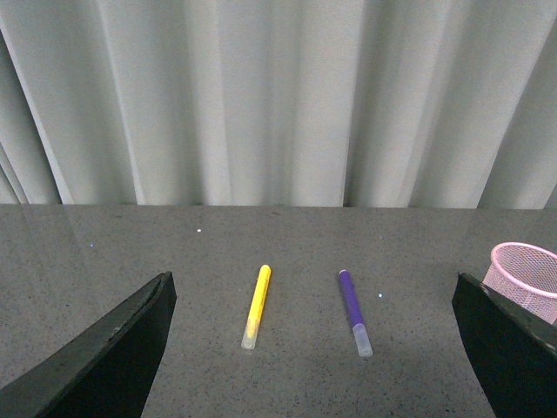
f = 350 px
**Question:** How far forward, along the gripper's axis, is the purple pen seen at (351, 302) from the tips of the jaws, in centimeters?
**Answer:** Roughly 25.3 centimeters

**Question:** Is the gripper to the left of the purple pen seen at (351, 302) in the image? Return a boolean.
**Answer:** True

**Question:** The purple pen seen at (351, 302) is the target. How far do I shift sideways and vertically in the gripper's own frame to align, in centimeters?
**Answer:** Right by 8.5 centimeters; down by 25.3 centimeters

